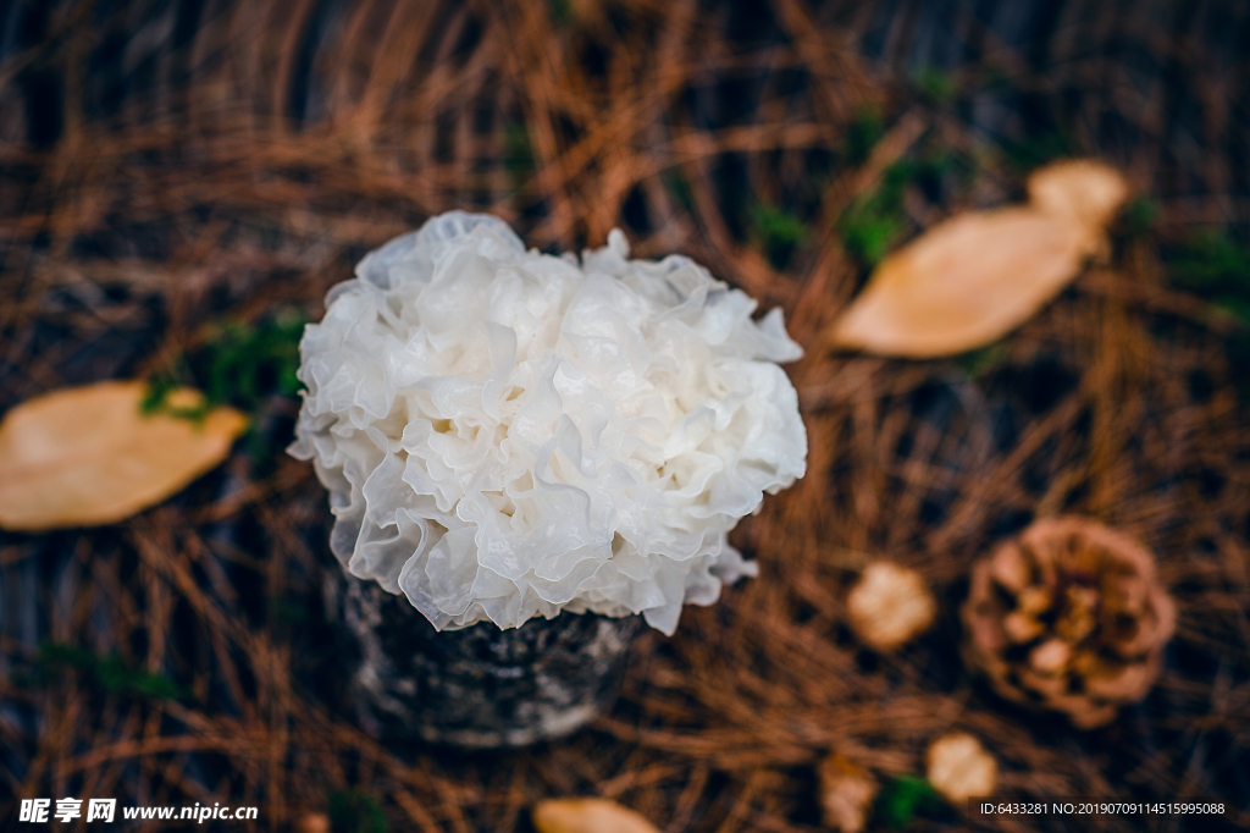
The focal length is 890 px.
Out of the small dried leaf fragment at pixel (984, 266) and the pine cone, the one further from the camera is the small dried leaf fragment.
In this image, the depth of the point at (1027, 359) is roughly 10.9 inches.
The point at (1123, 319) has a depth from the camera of 10.9 inches.
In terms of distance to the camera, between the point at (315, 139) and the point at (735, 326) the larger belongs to the point at (315, 139).
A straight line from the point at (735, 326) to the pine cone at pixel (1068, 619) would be 5.2 inches long.
